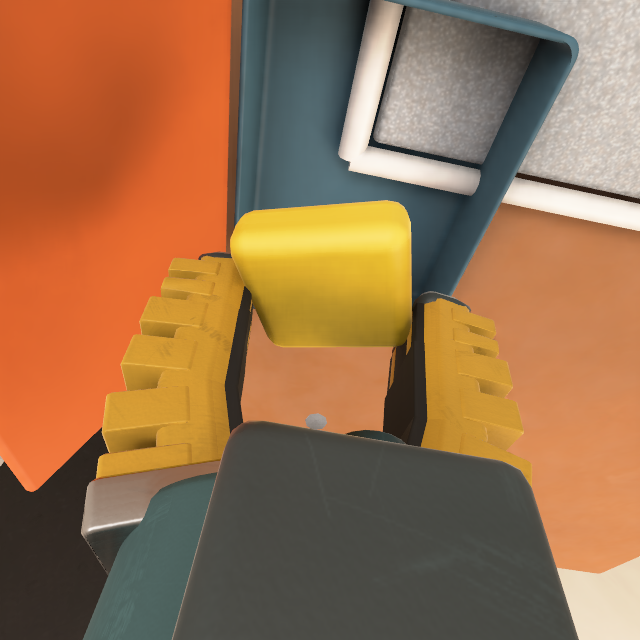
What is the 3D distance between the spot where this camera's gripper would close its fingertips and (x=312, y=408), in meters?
0.321

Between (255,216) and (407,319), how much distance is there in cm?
5.2

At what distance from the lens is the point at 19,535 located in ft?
4.560

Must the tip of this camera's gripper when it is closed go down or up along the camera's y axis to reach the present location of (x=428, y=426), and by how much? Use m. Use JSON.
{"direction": "down", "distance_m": 0.021}

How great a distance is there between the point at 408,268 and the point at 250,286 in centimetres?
4.4

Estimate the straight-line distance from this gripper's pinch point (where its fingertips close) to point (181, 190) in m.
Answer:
0.103

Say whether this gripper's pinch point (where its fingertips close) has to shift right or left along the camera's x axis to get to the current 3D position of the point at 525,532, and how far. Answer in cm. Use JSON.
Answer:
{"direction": "right", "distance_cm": 1.6}

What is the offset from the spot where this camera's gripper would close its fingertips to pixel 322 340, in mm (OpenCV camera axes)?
(-1, 3, -2)

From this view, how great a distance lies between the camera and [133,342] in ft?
0.300

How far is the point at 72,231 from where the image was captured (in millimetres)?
137

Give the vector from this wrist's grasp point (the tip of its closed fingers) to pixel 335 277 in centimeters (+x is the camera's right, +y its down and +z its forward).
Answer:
(0.2, -1.5, -2.5)

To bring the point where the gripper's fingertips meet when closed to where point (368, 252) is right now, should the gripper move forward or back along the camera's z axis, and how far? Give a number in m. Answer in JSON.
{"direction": "back", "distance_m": 0.032}

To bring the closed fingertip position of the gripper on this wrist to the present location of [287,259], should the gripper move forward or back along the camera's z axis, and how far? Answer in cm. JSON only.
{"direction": "back", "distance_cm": 2.7}

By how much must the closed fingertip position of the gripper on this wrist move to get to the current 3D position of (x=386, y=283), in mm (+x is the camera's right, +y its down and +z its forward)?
(15, -13, -25)

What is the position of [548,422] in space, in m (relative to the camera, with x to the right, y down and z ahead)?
(0.240, 0.108, 0.424)

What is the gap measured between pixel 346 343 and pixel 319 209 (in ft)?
0.143

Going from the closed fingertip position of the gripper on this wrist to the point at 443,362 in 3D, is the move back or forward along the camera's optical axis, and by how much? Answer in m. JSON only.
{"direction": "back", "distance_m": 0.025}

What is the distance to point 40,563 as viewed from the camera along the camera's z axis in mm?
1344

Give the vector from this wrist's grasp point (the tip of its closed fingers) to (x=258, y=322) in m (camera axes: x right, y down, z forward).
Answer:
(-0.056, -0.002, 0.224)

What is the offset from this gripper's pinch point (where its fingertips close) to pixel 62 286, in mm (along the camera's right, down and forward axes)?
(-93, -16, 12)
